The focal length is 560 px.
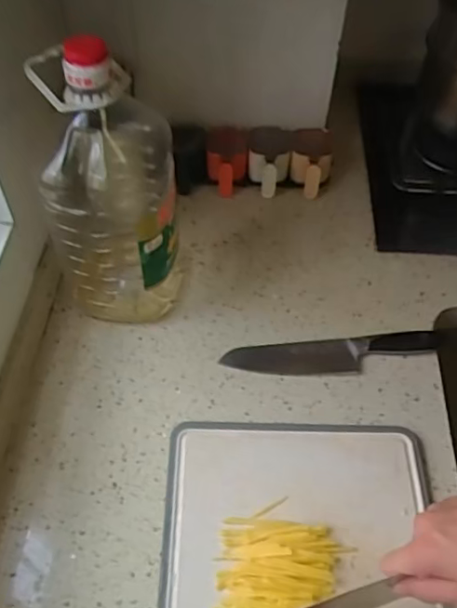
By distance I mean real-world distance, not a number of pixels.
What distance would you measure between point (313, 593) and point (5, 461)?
0.363m

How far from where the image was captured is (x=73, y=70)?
53.8 cm

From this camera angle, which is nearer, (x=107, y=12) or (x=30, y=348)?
(x=30, y=348)

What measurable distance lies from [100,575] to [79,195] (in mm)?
399

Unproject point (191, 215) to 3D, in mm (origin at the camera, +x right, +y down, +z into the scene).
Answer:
(-58, -138, 888)

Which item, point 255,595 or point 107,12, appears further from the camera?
point 107,12

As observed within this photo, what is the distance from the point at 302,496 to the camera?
2.020ft

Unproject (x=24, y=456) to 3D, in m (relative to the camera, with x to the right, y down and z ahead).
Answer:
(-0.238, 0.178, 0.642)

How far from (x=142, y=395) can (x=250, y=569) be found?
0.246m

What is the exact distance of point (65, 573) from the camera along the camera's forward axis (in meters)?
0.567

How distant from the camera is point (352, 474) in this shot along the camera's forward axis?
0.628 m

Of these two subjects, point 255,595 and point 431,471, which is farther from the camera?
point 431,471

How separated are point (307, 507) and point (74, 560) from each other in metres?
0.254

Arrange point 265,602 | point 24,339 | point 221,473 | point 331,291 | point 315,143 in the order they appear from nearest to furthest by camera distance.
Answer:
1. point 265,602
2. point 221,473
3. point 24,339
4. point 331,291
5. point 315,143

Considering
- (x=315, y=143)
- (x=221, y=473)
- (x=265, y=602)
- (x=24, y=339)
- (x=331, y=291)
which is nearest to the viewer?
(x=265, y=602)

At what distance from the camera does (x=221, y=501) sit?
60.7 cm

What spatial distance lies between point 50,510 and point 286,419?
290 millimetres

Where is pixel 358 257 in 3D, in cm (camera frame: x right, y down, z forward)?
(19.2, -6.7, 84.7)

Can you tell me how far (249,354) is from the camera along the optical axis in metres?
0.736

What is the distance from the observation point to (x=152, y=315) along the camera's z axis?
2.511 ft

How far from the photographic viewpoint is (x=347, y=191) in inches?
36.42

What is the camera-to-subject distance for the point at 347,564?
0.572 metres

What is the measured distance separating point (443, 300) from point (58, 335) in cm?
53.5
